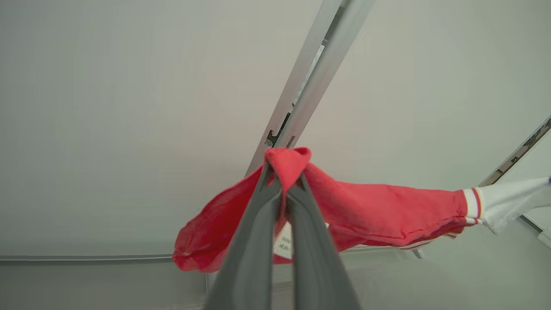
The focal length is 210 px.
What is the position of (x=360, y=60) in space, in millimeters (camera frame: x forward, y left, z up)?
(371, -151, 156)

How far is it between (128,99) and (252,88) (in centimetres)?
18.9

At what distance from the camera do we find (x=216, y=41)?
0.29 m

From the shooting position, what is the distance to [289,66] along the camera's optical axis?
342 millimetres

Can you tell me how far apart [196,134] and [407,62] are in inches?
16.62

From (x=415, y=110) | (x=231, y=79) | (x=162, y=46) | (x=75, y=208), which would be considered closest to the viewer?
(x=162, y=46)

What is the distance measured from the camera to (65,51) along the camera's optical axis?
0.829 ft

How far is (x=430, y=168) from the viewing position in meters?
0.64

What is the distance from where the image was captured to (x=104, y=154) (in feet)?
1.14

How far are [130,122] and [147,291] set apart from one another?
39.6cm

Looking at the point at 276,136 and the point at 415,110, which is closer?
the point at 276,136

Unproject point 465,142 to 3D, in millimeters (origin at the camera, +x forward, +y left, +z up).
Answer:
(617, -578, 15)

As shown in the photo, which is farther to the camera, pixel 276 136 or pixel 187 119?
pixel 276 136

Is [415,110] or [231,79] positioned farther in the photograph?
[415,110]

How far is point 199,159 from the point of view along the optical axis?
0.40 metres

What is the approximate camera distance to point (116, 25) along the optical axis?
9.94 inches

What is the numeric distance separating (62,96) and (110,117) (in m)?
0.06

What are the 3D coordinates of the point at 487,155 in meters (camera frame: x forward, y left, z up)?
(0.706, -0.749, -0.030)

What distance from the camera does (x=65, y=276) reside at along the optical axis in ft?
1.34

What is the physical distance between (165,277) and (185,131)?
15.08 inches

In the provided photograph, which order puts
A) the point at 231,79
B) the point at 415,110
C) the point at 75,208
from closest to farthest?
the point at 231,79 → the point at 75,208 → the point at 415,110

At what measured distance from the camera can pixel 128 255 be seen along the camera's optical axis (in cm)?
47.8

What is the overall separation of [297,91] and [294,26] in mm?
104
